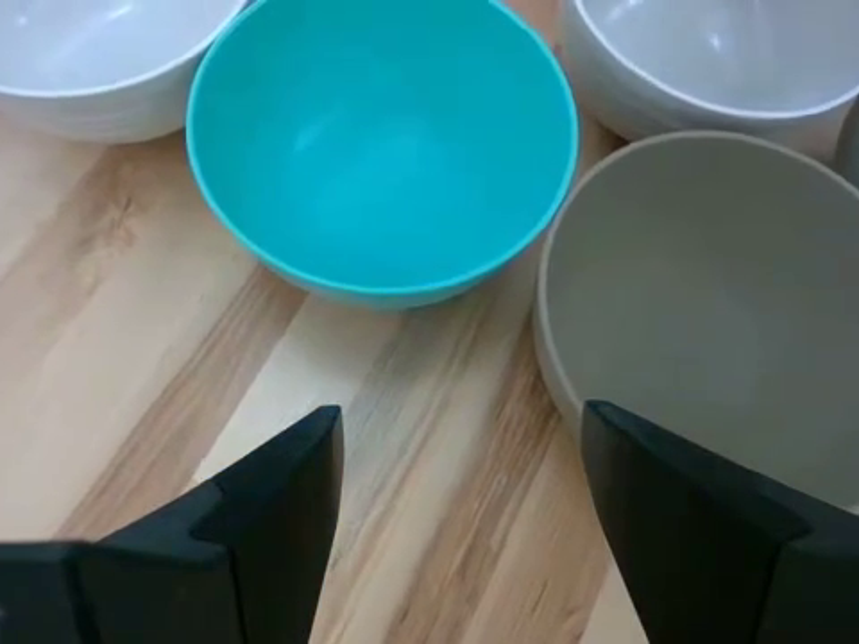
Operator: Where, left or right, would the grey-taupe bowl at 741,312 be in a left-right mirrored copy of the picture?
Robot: left
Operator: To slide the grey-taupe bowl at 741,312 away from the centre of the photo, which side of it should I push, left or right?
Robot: left
